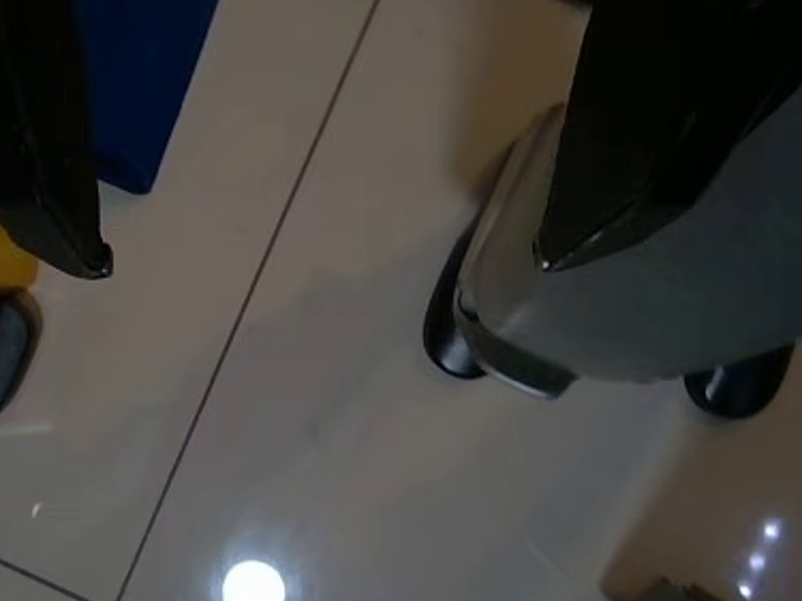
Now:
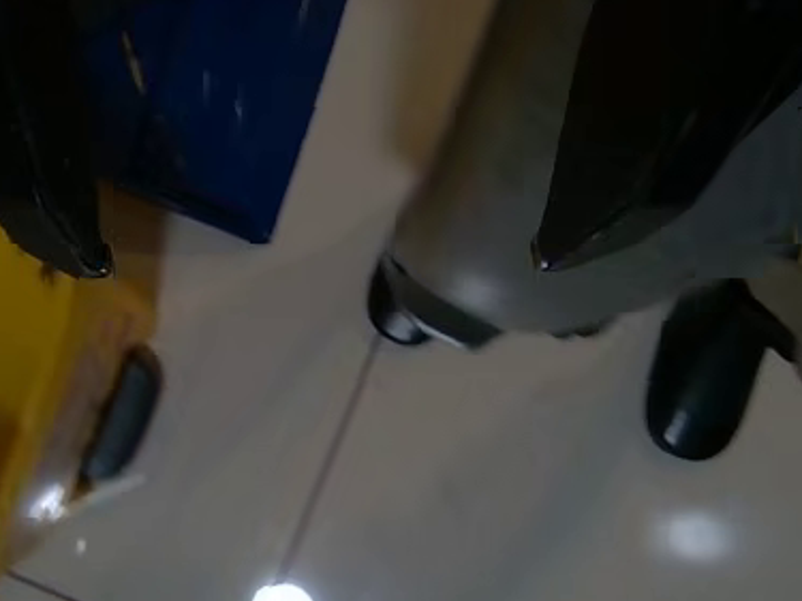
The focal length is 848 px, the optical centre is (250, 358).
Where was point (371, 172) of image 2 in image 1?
[251, 125]
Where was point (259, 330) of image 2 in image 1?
[137, 278]
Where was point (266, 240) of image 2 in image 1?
[147, 190]
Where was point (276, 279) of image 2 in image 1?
[155, 228]
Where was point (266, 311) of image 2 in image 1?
[144, 259]
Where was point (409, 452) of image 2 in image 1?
[279, 403]
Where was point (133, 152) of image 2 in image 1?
hidden
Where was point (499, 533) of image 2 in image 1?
[365, 486]
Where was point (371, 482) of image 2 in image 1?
[241, 431]
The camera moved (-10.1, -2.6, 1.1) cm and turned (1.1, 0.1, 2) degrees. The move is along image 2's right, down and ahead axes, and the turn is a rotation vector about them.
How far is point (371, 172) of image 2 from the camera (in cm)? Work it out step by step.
In image 1: (251, 125)
Lens distortion: small
With the camera's turn undone = (251, 125) rotated by (-1.1, -0.1, -2) degrees = (242, 143)
Shift in x = 242 - 371 = -129 px
Pixels from centre = 242 - 250 = -8 px
Depth = (focal length * move right - pixels from centre * move ahead) / shift = (848 * (-10.1) - (-8) * 1.1) / (-129) = (-8564.8 - (-8.8)) / (-129) = -8556 / (-129) = 66.3 cm
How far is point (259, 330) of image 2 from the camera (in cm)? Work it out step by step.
In image 1: (137, 278)
Lens distortion: small
With the camera's turn undone = (137, 278) rotated by (-1.1, -0.1, -2) degrees = (133, 298)
Shift in x = 133 - 259 = -126 px
Pixels from centre = 133 - 250 = -117 px
Depth = (focal length * move right - pixels from centre * move ahead) / shift = (848 * (-10.1) - (-117) * 1.1) / (-126) = (-8564.8 - (-128.7)) / (-126) = -8436.1 / (-126) = 67.0 cm
